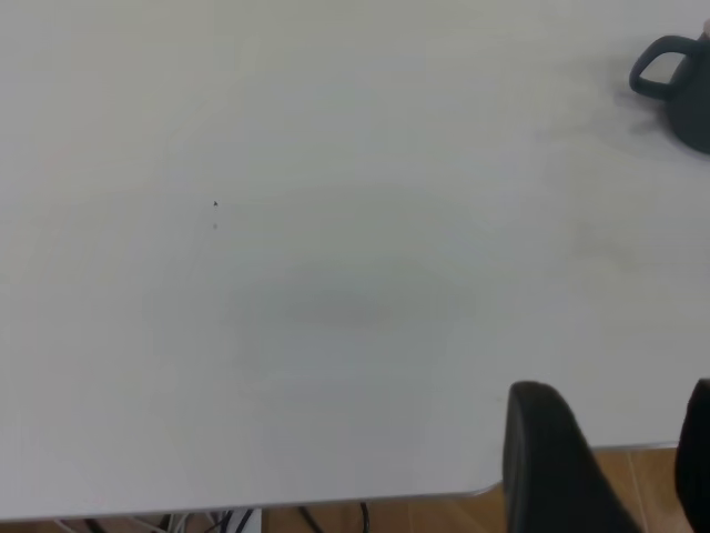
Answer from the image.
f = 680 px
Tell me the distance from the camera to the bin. I can't spot any bin.
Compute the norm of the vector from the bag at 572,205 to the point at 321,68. I don't see any bag in this image.
The cup at 689,106 and the point at 511,370: distance? 0.260 metres
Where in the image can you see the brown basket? This photo doesn't show any brown basket.
What is the direct line distance between the point at 210,312 and the point at 321,416? Somewhere around 0.117 metres.
